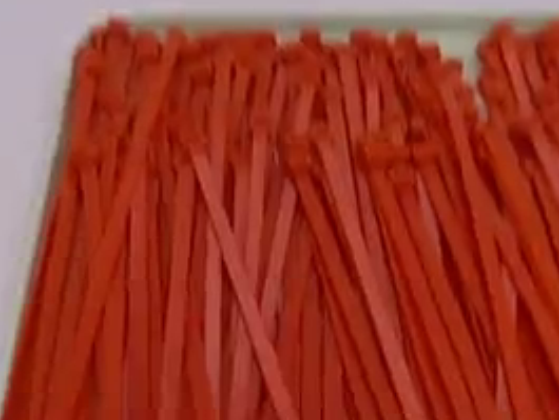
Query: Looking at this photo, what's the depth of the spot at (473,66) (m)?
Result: 0.386 meters
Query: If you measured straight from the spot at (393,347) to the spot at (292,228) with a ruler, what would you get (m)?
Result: 0.064 meters
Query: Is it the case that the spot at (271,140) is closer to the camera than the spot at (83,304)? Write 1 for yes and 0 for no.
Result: 0
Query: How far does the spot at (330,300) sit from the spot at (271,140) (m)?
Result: 0.090 meters
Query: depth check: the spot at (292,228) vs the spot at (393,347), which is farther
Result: the spot at (292,228)
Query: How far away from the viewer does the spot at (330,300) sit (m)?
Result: 0.269 meters
